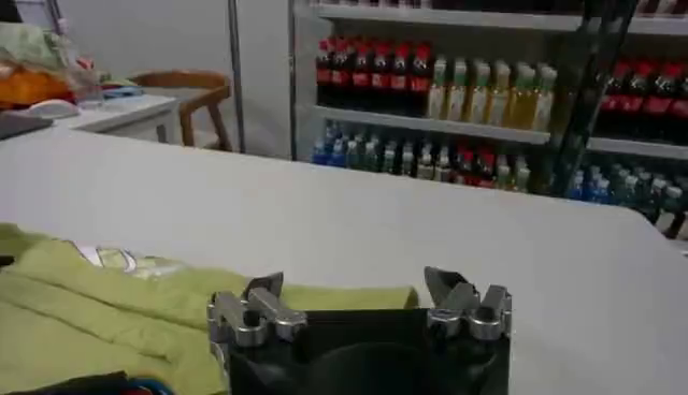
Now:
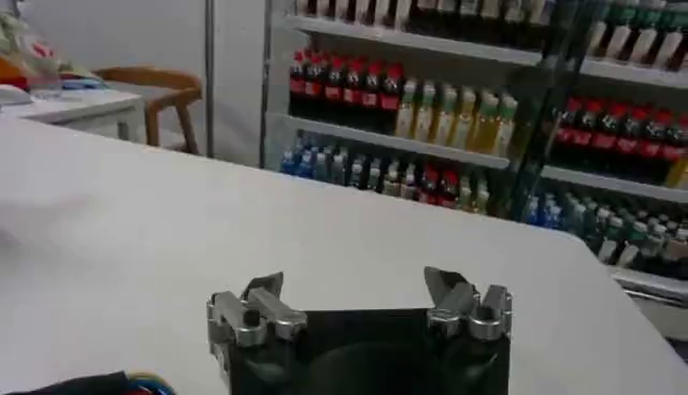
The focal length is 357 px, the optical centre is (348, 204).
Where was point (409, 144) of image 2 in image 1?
[442, 125]
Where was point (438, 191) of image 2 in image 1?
[474, 172]
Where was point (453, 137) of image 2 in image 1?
[488, 115]
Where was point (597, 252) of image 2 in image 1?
[654, 225]
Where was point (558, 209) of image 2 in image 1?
[606, 182]
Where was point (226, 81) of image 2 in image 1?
[253, 76]
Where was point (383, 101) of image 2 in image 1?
[412, 83]
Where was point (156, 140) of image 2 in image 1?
[191, 140]
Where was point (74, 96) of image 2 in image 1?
[115, 104]
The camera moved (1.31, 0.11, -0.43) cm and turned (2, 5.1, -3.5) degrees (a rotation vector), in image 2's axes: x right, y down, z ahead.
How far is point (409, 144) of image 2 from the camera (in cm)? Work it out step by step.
Match in image 1: (442, 125)
Lens distortion: small
With the camera's turn undone = (442, 125) rotated by (-2, -5.1, 3.5) degrees = (412, 144)
Parallax in x = 412 - 409 = 3 px, too small to triangulate
Depth ~ 132.9 cm
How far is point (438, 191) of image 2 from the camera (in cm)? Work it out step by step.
Match in image 1: (474, 172)
Lens distortion: small
With the camera's turn undone = (474, 172) rotated by (-2, -5.1, 3.5) degrees = (440, 192)
Parallax in x = 440 - 438 = 2 px, too small to triangulate
Depth ~ 140.1 cm
